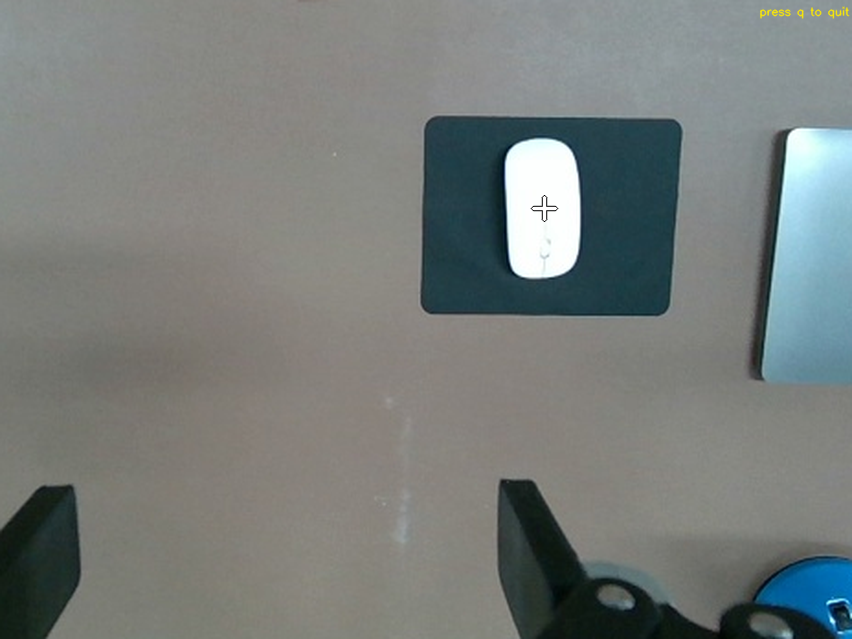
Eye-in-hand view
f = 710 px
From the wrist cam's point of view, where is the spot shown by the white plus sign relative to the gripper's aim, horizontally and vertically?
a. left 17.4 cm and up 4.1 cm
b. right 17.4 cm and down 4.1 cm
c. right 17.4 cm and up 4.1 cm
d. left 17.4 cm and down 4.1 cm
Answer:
c. right 17.4 cm and up 4.1 cm
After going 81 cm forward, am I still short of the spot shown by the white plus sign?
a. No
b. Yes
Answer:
a. No
